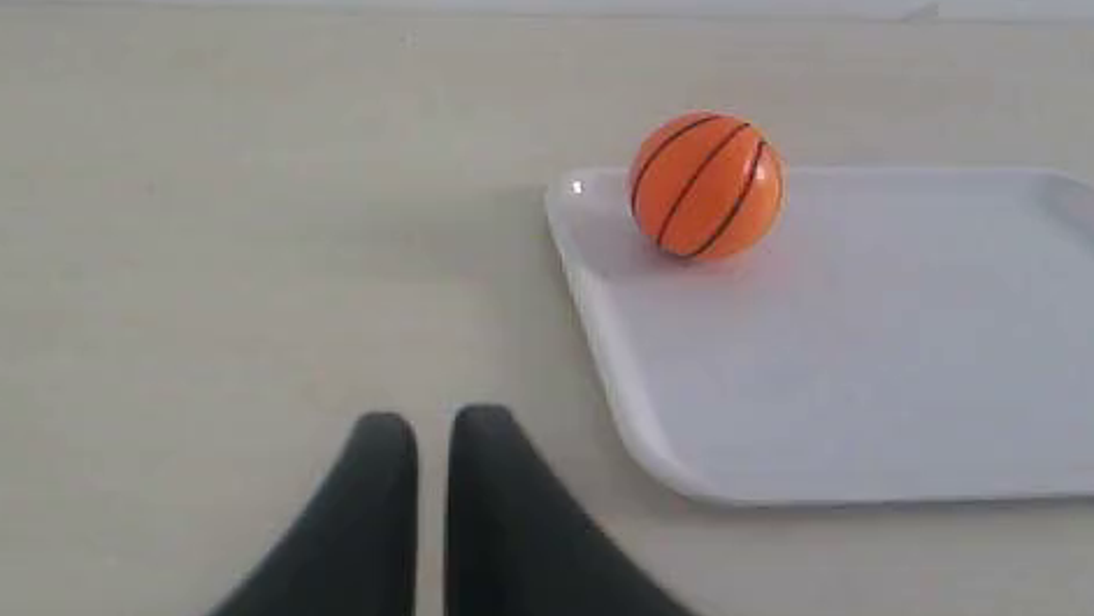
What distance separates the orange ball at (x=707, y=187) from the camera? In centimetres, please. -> approx. 43.3 centimetres
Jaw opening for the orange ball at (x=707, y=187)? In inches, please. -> approx. 2.2 inches
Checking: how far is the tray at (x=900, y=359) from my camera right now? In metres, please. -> approx. 0.422 metres
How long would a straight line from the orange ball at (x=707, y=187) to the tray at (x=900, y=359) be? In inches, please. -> approx. 3.7 inches
